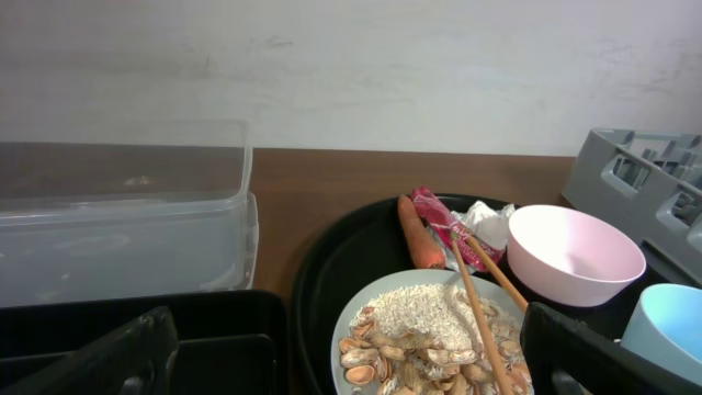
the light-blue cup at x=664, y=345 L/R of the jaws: right
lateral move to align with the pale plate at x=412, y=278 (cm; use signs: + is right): 5.6
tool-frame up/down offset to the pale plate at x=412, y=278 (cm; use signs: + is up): -13.8
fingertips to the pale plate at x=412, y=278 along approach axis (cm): 19.1
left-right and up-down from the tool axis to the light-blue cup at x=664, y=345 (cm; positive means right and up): [18.0, -9.3]
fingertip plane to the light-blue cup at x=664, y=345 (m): 0.075
